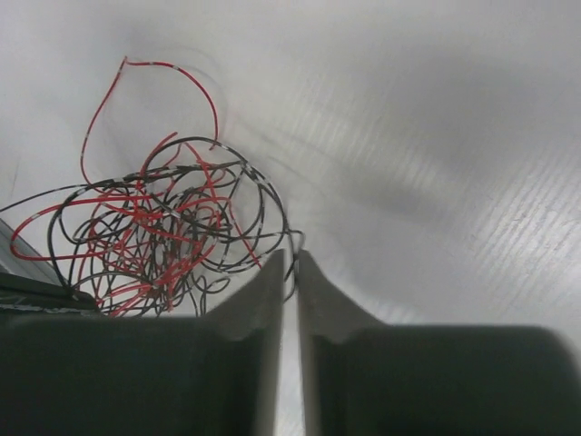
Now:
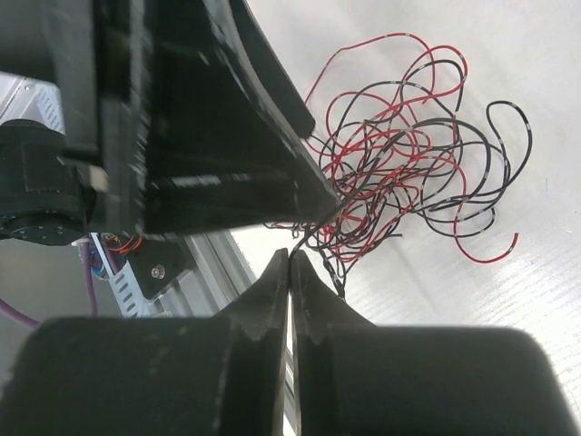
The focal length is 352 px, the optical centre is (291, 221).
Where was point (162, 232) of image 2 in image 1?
moved
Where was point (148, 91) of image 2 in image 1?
moved
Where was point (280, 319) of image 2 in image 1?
on the gripper
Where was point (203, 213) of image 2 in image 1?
moved
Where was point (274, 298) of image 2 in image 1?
on the gripper
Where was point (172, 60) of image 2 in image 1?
moved
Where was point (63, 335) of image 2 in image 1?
on the gripper
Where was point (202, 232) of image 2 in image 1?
moved
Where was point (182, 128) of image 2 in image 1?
moved
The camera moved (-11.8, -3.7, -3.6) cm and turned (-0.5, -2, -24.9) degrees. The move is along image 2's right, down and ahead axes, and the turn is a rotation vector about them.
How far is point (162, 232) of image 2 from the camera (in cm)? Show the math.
Match in image 1: it moved, so can't triangulate
Depth by eye ≈ 11.1 cm
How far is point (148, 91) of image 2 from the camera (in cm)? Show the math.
Match in image 1: it moved, so can't triangulate
Depth by eye ≈ 8.7 cm
